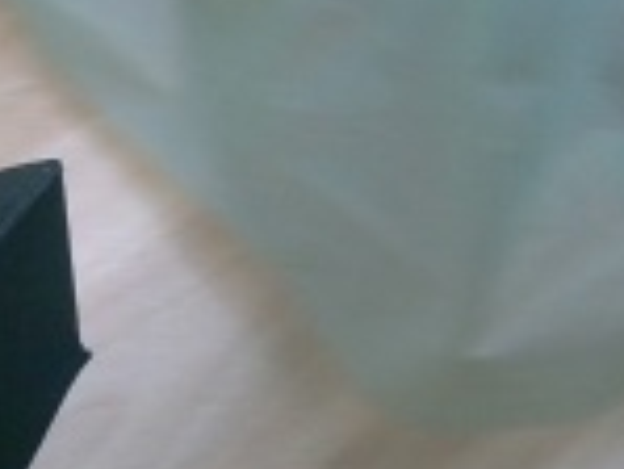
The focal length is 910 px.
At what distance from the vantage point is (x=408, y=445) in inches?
5.46

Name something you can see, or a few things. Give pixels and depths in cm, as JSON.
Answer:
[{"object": "bag", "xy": [538, 35], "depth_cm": 17.6}]

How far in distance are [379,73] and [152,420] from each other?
7.9cm

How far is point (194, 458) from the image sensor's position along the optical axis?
0.452ft

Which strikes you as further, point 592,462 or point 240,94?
point 240,94

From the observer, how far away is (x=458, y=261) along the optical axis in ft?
0.51

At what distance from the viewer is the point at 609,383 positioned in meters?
0.14

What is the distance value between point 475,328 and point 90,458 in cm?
6.3

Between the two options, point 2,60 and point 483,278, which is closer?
point 483,278

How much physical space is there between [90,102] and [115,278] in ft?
0.13

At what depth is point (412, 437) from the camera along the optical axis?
14.0 centimetres

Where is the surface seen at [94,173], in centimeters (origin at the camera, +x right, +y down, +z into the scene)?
(-3.9, -1.1, 16.5)

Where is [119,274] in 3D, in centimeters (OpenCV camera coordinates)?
(-3.2, 0.7, 15.4)

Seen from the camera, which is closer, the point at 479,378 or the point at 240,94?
the point at 479,378

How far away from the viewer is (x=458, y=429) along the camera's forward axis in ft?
0.46

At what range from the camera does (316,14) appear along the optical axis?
0.601 feet

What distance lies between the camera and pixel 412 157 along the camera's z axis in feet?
0.55
